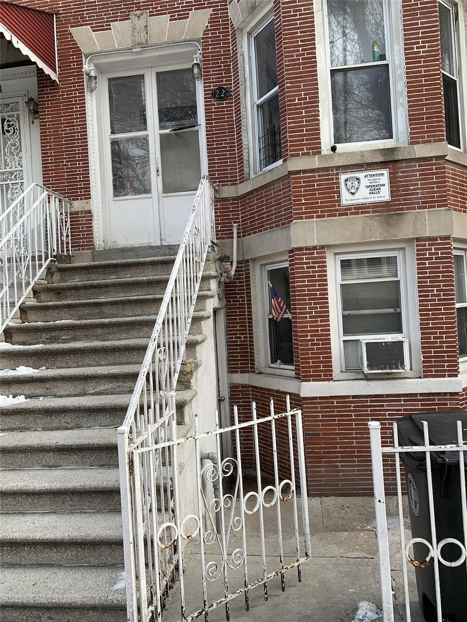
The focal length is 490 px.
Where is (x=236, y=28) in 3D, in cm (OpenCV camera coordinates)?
(5, -407, 706)

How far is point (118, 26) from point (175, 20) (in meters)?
0.88

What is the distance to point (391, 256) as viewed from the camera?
19.6ft

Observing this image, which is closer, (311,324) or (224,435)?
(311,324)

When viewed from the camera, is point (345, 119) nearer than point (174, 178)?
Yes

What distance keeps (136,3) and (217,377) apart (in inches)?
227

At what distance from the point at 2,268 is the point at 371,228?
4771 millimetres

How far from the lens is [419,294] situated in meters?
5.74

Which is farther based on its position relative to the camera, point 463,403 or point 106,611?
point 463,403

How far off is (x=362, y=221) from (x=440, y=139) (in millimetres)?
1309

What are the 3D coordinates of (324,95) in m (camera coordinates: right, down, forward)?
(1.12, -2.67, 6.06)

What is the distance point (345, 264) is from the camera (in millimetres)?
6059

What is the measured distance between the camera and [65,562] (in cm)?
354

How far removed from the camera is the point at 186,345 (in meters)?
4.79

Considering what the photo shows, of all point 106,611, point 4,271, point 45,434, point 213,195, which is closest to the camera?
point 106,611

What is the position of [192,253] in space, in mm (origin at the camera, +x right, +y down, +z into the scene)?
(-443, -622, 5262)

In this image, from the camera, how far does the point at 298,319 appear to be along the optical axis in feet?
19.6

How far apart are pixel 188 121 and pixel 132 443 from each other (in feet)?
20.0

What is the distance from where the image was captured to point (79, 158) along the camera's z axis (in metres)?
7.69

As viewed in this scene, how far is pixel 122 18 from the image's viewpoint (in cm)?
744

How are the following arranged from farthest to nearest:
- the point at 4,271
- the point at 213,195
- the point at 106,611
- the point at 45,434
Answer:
the point at 213,195 → the point at 4,271 → the point at 45,434 → the point at 106,611

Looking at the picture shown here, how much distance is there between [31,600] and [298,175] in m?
4.95

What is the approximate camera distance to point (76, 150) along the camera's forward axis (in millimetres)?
7691
